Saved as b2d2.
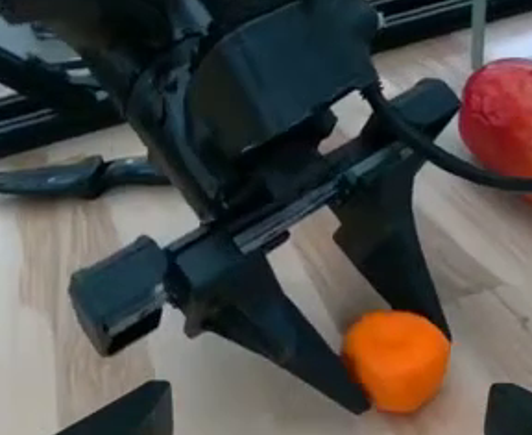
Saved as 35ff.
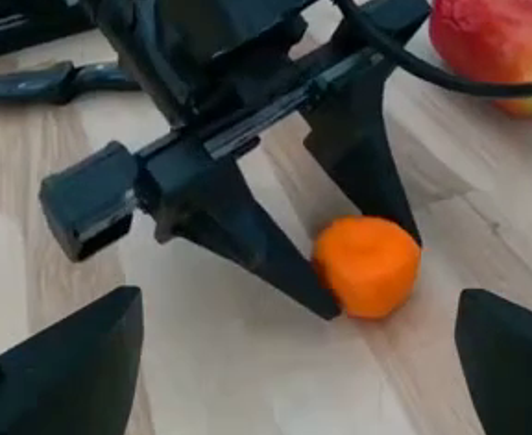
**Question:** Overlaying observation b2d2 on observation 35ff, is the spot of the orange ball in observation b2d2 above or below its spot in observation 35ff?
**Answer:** below

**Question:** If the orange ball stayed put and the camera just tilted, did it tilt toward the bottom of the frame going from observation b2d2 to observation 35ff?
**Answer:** yes

